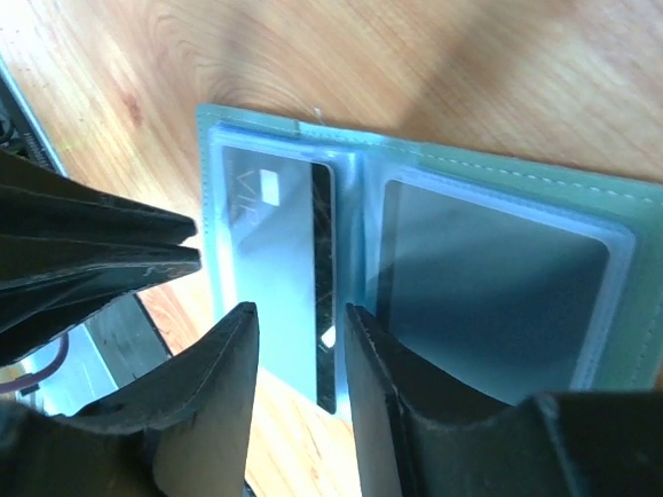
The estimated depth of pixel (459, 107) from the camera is 0.114 m.
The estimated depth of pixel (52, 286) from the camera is 0.145 m.
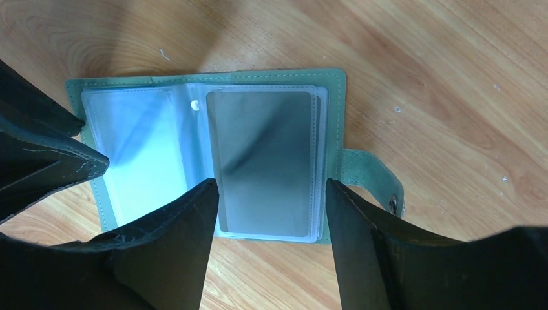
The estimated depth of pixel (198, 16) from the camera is 0.139 m.
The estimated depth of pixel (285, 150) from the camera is 0.151 m.
